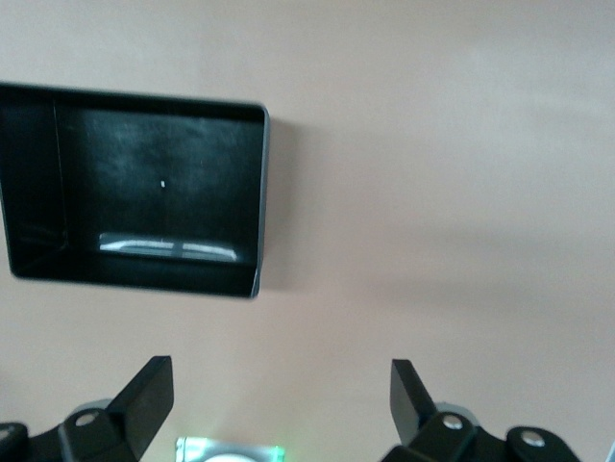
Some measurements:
### In the actual world, the surface at x=232, y=203 is how far from the surface at x=430, y=241?
About 303 mm.

### What's the camera's distance to the surface at x=334, y=373?
About 620 mm.

### How far back from the lens is the box @ x=144, y=273?
About 523 mm.

